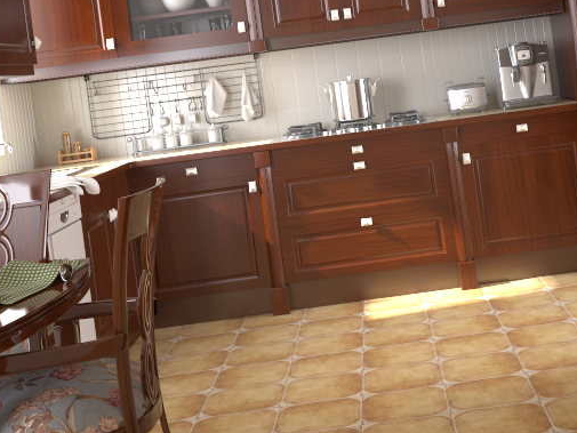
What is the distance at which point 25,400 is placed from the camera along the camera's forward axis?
2.03m

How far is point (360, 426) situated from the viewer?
3.29 m

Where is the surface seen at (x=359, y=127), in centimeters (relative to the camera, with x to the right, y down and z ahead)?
(35, -44, 498)

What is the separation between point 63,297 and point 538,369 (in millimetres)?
1988

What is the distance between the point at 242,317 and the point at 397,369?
4.43ft

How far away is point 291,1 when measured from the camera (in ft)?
16.0

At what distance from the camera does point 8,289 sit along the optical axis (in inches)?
85.6

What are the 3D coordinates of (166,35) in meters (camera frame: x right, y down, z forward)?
(-0.60, -0.88, 4.94)

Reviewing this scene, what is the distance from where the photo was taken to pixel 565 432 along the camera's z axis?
297 centimetres

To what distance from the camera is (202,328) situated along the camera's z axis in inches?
193

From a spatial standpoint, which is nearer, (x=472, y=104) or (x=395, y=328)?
(x=395, y=328)

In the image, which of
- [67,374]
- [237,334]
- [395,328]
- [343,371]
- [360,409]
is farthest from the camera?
[237,334]

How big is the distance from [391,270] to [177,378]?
1251 mm

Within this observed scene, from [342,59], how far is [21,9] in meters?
1.86

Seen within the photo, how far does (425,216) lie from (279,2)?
4.12 feet

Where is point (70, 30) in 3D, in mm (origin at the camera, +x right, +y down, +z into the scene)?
(-1061, -908, 4968)

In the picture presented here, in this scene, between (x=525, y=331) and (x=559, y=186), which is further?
(x=559, y=186)

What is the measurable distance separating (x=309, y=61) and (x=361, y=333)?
1643 millimetres

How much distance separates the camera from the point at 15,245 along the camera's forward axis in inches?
146

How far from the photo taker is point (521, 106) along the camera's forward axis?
15.9 feet

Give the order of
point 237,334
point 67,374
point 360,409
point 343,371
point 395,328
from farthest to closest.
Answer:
point 237,334 > point 395,328 > point 343,371 > point 360,409 > point 67,374

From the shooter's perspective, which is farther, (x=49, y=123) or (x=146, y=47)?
(x=49, y=123)

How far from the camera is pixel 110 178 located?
4633 mm
